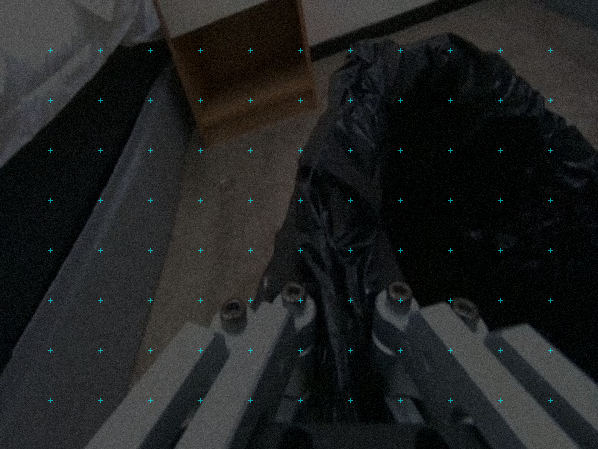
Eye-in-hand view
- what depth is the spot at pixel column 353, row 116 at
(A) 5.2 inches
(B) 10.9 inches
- (A)
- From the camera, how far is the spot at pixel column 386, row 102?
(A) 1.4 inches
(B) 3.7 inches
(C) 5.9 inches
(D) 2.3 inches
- (C)
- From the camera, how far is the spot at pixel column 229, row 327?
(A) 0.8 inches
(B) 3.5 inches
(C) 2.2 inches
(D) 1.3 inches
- (B)
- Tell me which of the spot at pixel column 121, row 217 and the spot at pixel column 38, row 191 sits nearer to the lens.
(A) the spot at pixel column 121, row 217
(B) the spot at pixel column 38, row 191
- (B)
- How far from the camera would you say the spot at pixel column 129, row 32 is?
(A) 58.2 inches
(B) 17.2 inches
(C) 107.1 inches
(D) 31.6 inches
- (D)
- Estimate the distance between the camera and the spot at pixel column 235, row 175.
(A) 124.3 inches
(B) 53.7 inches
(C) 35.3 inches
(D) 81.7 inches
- (C)
